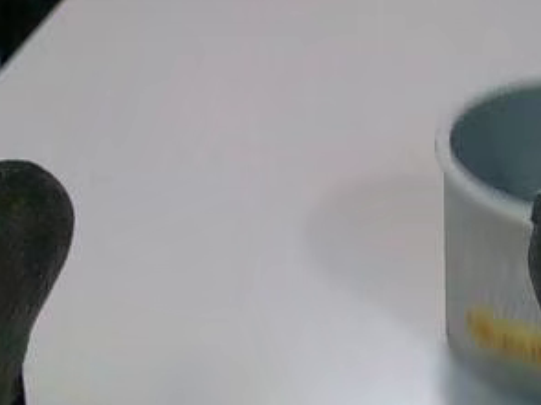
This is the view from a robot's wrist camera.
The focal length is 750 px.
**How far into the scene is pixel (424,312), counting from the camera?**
285 millimeters

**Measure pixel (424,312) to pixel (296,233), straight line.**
71 millimeters

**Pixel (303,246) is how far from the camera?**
324 millimeters

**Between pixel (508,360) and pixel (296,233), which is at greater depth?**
Pixel (296,233)

